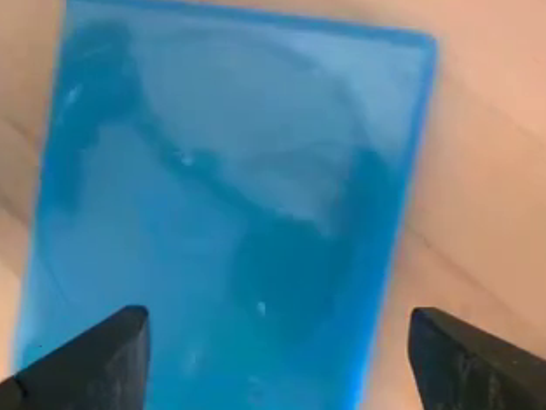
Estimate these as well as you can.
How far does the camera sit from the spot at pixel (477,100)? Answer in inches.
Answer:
7.7
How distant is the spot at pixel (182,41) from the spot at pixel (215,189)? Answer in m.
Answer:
0.056
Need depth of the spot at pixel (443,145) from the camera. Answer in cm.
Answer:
19.8
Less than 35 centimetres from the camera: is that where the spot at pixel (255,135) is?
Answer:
yep
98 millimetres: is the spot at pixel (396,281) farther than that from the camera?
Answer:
yep
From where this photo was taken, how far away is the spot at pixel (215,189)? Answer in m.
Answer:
0.210
